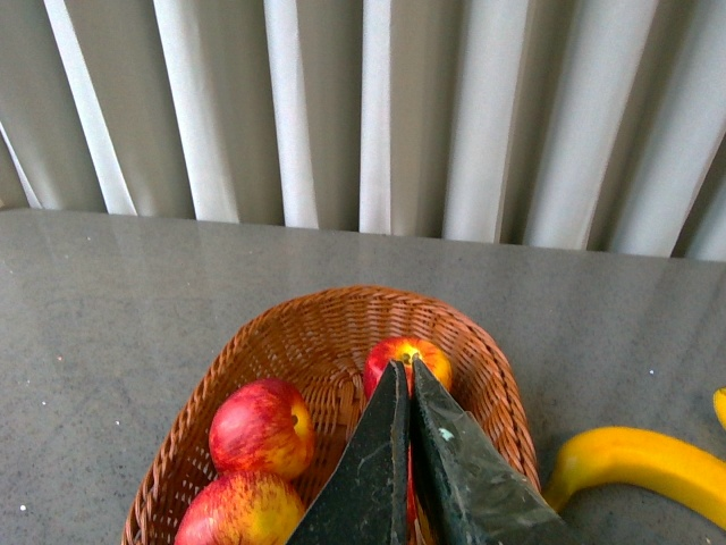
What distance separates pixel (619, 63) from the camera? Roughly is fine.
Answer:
Estimated at 53 centimetres.
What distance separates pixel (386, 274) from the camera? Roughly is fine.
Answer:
Estimated at 60 centimetres.
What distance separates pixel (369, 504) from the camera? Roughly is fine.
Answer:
Estimated at 6 centimetres.
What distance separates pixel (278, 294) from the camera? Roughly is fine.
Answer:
Estimated at 56 centimetres.
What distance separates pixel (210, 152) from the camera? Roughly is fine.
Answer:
Estimated at 65 centimetres.
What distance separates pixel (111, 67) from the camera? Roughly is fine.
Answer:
Estimated at 61 centimetres.
